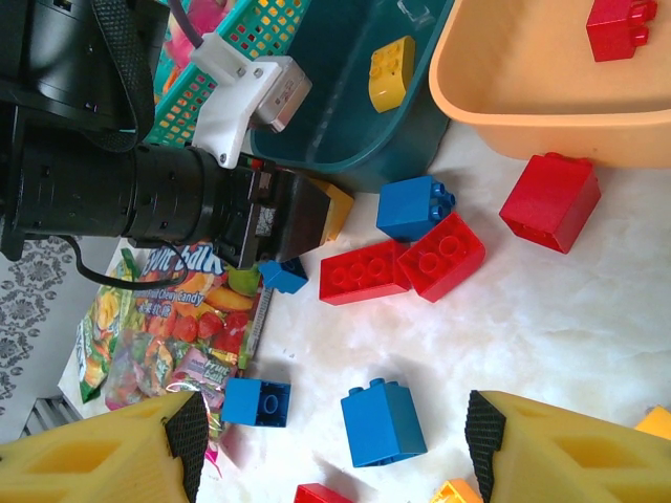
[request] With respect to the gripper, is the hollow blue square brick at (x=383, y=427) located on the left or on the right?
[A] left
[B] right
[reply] B
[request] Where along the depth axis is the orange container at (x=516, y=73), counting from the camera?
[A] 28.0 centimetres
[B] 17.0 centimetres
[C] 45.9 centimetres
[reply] A
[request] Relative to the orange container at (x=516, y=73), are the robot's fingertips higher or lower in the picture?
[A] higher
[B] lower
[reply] B
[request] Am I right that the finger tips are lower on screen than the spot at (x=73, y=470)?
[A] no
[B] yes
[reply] A
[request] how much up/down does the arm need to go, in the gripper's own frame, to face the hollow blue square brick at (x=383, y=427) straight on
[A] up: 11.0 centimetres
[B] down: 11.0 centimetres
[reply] B
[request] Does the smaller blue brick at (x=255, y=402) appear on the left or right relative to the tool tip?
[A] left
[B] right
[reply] A
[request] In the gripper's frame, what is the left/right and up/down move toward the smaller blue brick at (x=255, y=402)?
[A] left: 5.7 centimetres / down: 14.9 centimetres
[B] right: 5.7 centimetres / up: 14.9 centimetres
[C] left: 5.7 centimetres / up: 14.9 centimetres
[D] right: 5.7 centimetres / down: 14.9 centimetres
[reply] A
